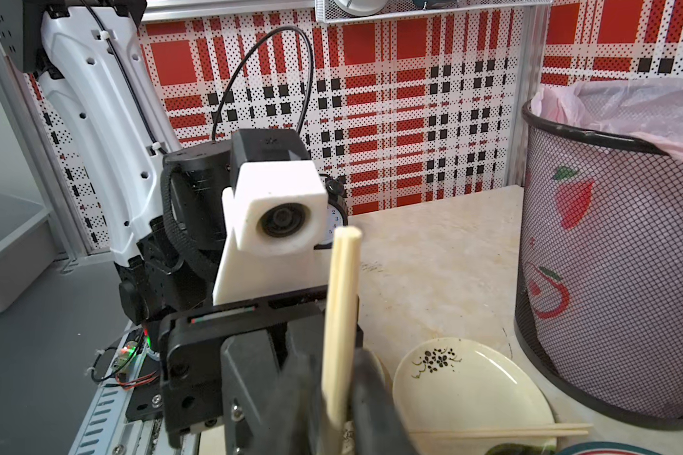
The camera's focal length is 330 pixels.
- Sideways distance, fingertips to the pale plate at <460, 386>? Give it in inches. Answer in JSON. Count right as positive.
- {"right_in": 5.9}
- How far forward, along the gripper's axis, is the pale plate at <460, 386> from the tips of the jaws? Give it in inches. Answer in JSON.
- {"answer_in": 7.1}
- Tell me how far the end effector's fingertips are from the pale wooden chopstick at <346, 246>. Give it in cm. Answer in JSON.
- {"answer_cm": 4.5}
